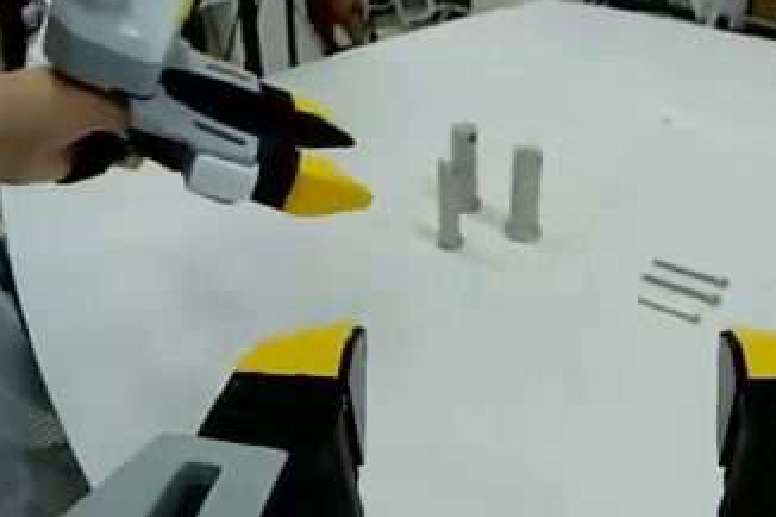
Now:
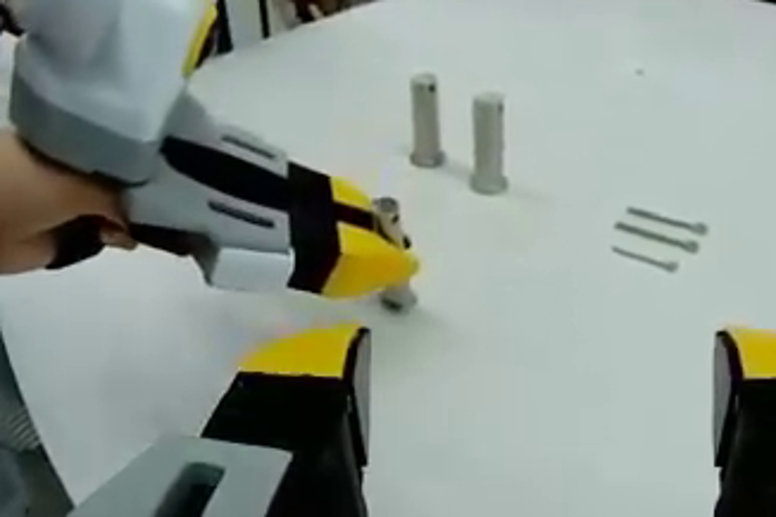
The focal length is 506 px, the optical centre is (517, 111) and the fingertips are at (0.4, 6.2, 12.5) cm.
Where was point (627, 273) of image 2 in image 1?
[652, 323]
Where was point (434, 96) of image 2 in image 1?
[473, 145]
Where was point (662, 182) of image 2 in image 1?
[687, 230]
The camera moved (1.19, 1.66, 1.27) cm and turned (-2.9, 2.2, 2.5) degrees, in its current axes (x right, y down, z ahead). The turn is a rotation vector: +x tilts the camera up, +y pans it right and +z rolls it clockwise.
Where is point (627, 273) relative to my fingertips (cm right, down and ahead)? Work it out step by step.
Match in image 1: (652, 323)
Lens distortion: too large to triangulate
Depth by eye ≈ 26.2 cm
Right of the camera ≈ 6.0 cm
Down from the camera ≈ 8.8 cm
Offset = (right, down, depth) − fingertips = (6.0, 8.8, 26.2) − (0.4, 6.2, 12.5) = (5.6, 2.6, 13.7) cm
Between the fingers? no
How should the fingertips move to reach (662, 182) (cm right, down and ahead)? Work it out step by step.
Match in image 1: (687, 230)
Lens distortion: too large to triangulate
Depth by eye ≈ 34.5 cm
Right of the camera ≈ 10.3 cm
Down from the camera ≈ 5.0 cm
Offset = (right, down, depth) − fingertips = (10.3, 5.0, 34.5) − (0.4, 6.2, 12.5) = (9.9, -1.2, 22.0) cm
Between the fingers? no
